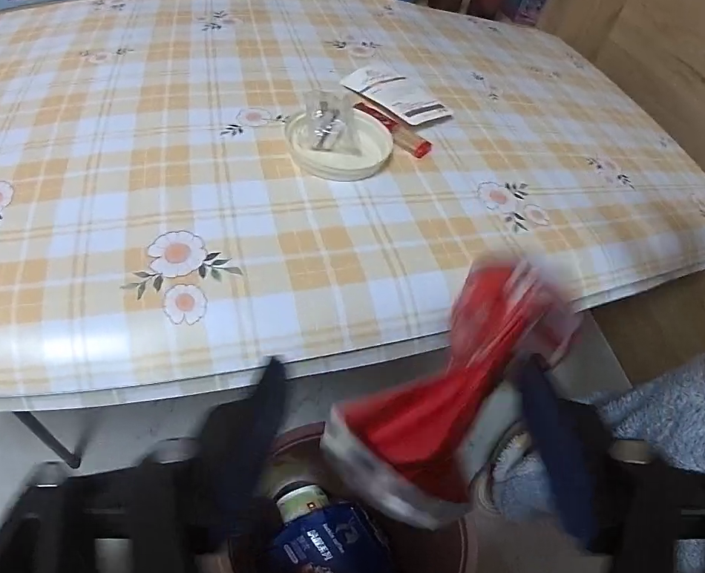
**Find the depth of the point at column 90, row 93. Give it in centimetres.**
36.3

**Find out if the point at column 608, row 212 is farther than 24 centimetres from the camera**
yes

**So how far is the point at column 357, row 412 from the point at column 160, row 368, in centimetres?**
16.5

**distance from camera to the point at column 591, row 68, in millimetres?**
709

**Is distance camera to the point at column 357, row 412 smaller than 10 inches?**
yes

